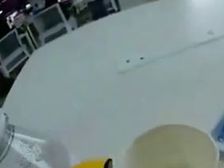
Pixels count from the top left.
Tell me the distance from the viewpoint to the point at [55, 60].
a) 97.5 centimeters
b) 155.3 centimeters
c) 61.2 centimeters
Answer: c)
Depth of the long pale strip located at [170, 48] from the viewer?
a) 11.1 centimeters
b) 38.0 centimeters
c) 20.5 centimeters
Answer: b)
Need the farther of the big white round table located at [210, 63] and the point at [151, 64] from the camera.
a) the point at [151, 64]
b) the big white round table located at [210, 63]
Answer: a)
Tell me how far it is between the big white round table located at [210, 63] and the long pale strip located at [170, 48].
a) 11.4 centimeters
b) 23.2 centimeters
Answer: a)
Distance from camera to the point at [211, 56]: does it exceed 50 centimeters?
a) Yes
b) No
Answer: b)
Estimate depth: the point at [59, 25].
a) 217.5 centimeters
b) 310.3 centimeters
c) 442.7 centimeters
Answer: a)
